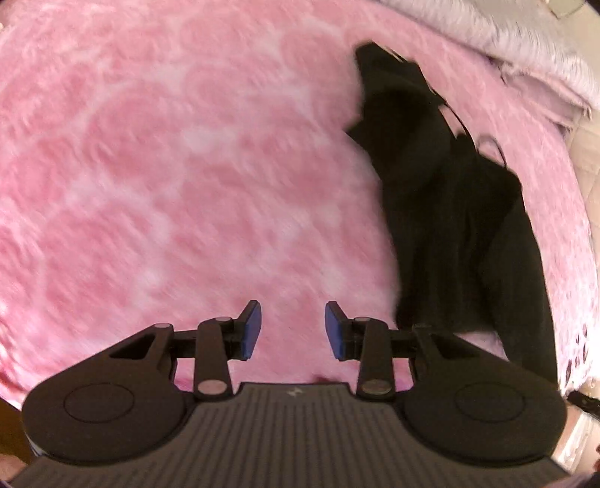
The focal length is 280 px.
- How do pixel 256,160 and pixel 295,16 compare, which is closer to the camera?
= pixel 256,160
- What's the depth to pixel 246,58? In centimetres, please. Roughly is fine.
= 30
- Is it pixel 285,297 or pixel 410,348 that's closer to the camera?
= pixel 410,348
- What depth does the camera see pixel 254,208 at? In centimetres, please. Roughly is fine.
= 25
